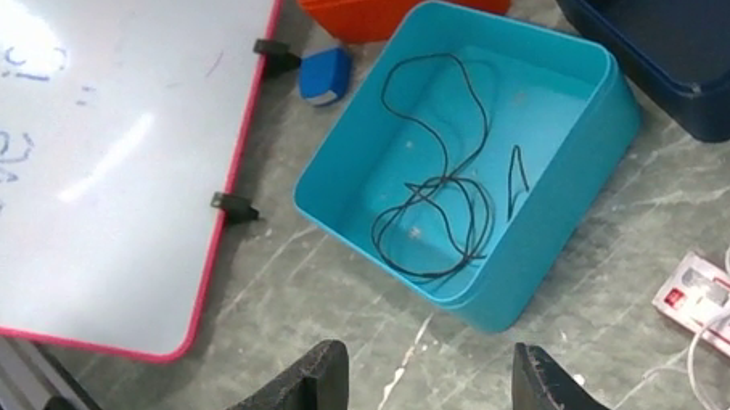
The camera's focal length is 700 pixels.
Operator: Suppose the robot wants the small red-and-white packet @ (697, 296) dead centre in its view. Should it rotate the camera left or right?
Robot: right
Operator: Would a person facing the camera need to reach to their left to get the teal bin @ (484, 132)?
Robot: yes
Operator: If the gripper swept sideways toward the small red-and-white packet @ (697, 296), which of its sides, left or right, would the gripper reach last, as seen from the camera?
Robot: right
